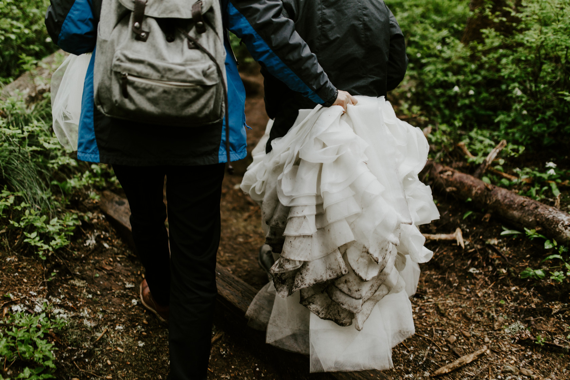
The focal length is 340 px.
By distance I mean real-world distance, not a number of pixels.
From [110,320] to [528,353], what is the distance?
2.39 meters

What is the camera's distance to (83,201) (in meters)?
2.67

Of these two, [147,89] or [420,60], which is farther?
[420,60]

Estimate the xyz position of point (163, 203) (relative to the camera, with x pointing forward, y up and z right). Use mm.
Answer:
(1739, -70, -615)

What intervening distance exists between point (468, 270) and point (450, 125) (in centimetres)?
157

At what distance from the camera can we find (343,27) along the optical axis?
1.64m

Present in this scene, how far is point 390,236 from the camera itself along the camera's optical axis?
1539mm

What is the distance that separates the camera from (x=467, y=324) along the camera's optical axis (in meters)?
2.13

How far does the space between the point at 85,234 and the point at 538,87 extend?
381 centimetres

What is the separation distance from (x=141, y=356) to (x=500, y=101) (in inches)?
143

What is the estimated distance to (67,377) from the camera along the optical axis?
66.1 inches

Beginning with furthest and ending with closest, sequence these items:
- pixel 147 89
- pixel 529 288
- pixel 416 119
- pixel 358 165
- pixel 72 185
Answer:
pixel 416 119, pixel 72 185, pixel 529 288, pixel 358 165, pixel 147 89

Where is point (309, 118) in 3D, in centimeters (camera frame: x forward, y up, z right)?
(174, 36, 12)

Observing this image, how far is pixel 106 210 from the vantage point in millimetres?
2656

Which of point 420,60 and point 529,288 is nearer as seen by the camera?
point 529,288

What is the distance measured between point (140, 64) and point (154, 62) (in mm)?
50

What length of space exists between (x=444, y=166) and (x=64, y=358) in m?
2.96

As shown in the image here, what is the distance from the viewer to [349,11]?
1.63 metres

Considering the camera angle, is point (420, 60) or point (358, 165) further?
point (420, 60)

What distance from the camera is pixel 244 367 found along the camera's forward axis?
6.35 ft

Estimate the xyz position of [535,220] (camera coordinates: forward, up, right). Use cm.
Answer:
(229, -20, 168)

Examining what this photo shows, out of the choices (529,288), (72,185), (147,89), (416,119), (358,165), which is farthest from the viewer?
(416,119)

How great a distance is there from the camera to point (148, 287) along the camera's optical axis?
2.12 m
